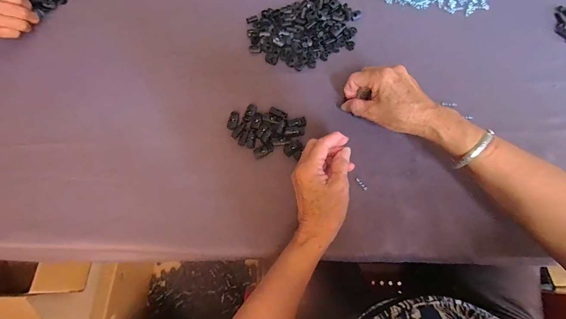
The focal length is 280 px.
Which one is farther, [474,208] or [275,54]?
[275,54]

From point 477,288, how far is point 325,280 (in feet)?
0.79

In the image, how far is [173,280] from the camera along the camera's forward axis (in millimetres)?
821

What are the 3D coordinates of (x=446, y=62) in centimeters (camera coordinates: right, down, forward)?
(28.7, -17.0, 49.3)

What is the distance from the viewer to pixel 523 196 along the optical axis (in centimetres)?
29.1

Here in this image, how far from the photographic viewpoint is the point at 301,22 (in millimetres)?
485

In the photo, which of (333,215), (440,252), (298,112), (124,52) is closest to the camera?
(333,215)

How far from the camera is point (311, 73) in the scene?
0.46m

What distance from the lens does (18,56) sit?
1.683 feet

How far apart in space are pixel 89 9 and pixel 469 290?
0.85 meters

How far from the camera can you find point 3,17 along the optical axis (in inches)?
18.31

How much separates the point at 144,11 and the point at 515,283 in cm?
84.2

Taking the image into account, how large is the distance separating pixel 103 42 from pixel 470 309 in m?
0.78

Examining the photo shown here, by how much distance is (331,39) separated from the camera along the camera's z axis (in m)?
0.48

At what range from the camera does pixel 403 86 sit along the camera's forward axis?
346 millimetres

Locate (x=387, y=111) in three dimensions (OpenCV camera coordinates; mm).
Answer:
(132, -61, 354)

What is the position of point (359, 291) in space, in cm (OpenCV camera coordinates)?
(14.4, 24.7, 52.6)

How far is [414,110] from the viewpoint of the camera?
0.34 meters

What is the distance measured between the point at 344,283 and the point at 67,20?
0.75 metres

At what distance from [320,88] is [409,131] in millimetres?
162

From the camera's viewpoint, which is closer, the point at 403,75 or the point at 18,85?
the point at 403,75

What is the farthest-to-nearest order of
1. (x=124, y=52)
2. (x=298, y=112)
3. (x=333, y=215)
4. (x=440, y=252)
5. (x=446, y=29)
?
(x=124, y=52), (x=446, y=29), (x=298, y=112), (x=440, y=252), (x=333, y=215)

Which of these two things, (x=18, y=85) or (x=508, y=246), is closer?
(x=508, y=246)
